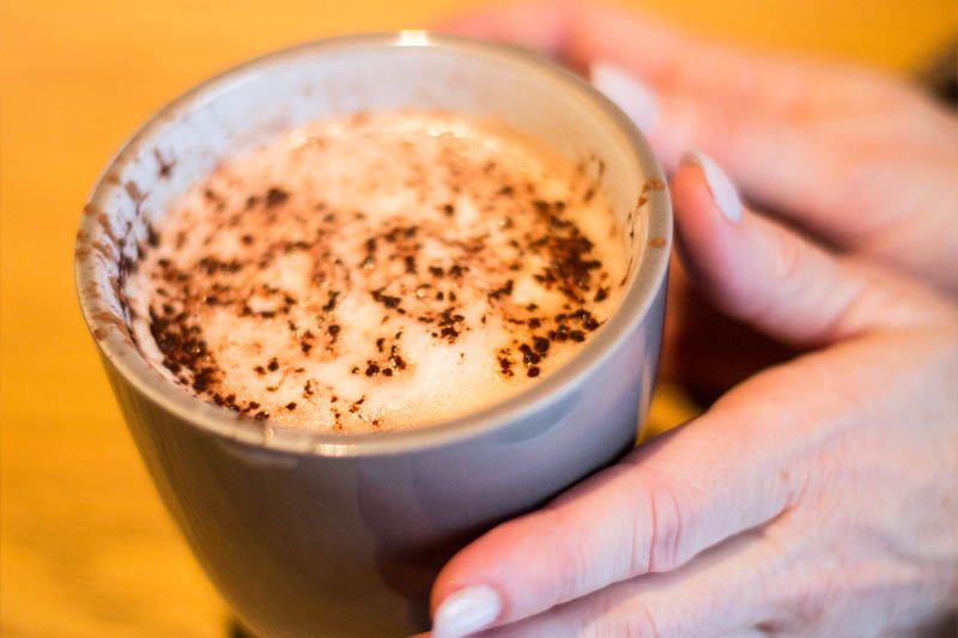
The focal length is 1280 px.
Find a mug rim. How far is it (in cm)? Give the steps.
Location: (405, 437)
Endpoints: (84, 313), (668, 231)
Apparent size = √((668 - 84)² + (313 - 231)²) = 590 px
Actual size ≈ 8.2 cm
Distance = focal length · actual size / apparent size = 1280 · 8.2 / 590 = 17.8 cm
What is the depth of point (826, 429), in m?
0.223
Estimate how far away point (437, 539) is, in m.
0.179
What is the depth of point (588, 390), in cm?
17.5
